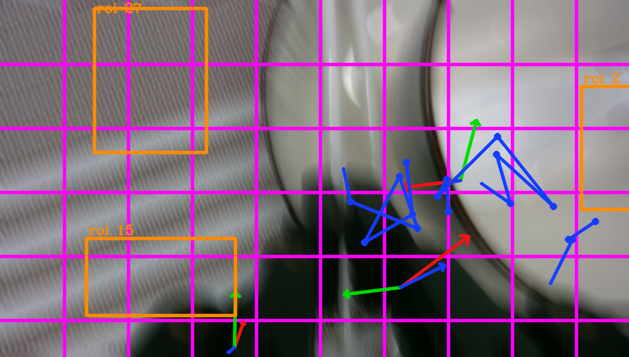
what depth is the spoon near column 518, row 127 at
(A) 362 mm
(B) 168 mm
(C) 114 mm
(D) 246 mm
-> C
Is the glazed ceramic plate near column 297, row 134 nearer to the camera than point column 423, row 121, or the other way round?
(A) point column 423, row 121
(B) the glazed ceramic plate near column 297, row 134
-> A
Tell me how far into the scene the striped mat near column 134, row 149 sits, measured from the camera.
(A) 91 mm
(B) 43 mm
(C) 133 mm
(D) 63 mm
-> C
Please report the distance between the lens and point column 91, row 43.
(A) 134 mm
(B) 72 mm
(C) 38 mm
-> A
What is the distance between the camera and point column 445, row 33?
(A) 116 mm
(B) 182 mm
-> A
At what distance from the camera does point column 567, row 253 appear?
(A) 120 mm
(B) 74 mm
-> A
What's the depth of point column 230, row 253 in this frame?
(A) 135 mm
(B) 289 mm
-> A
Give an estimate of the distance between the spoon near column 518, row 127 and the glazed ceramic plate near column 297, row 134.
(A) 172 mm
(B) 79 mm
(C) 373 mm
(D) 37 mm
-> B
